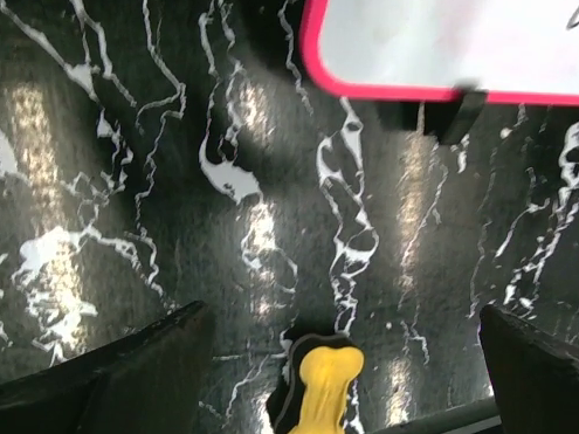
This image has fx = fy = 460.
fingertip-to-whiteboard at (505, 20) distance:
128 mm.
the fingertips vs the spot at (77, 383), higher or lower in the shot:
Higher.
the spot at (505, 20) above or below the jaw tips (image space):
Above.
